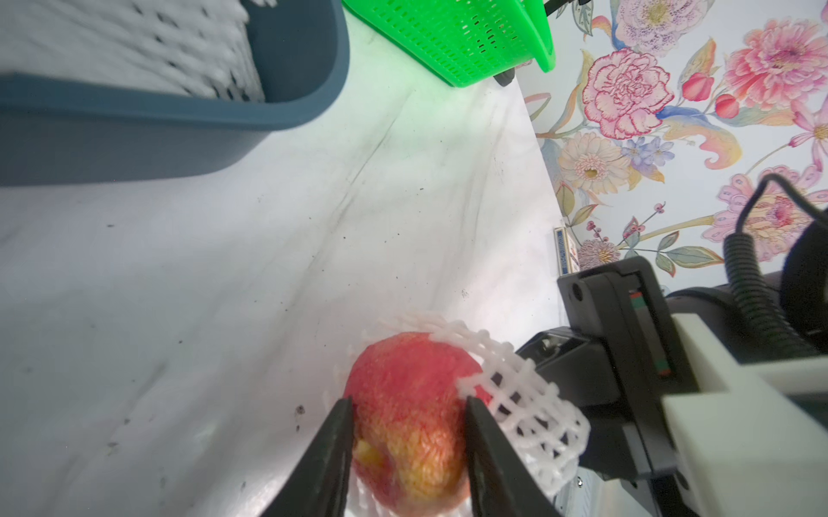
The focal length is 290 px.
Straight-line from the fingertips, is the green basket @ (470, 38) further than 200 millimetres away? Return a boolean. true
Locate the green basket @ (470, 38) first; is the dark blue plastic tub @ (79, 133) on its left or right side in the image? left
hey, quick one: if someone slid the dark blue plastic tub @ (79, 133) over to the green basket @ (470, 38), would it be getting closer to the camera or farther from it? farther
